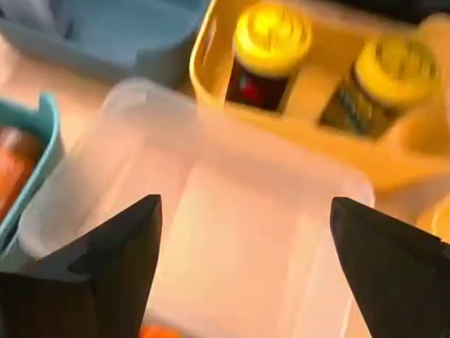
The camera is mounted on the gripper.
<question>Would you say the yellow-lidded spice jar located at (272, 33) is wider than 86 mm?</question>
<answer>Nope.</answer>
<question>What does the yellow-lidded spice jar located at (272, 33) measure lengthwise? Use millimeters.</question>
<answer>68</answer>
